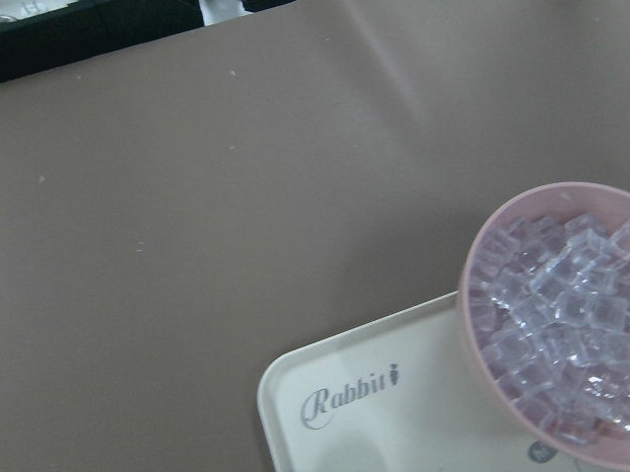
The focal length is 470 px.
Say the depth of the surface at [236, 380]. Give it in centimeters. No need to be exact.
Roughly 38 centimeters.
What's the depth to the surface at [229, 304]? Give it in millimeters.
Somewhere near 409 millimeters.
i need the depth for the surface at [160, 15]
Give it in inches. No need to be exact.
The camera is 20 inches from the surface at [160, 15].
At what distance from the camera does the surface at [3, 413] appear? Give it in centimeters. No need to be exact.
Close to 36 centimeters.
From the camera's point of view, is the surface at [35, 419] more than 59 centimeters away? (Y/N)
N.
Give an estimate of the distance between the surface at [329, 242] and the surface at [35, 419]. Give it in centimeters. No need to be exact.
About 28 centimeters, straight-line.
